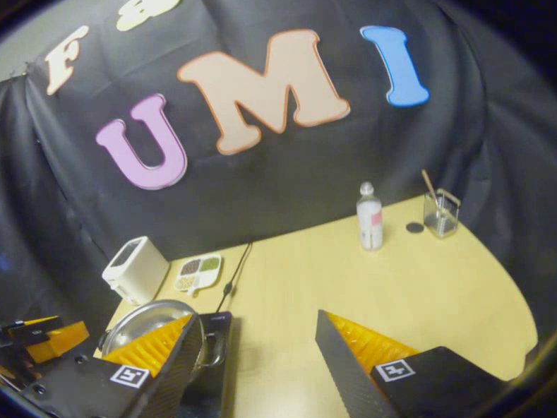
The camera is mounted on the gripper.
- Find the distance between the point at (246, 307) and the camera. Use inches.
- 19.7 inches
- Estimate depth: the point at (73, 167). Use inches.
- 21.6 inches
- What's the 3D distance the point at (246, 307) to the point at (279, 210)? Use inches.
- 12.9 inches
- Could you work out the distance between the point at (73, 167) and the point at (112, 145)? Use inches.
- 9.0 inches
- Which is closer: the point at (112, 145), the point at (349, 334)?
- The point at (349, 334)
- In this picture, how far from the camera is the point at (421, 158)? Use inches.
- 23.4 inches
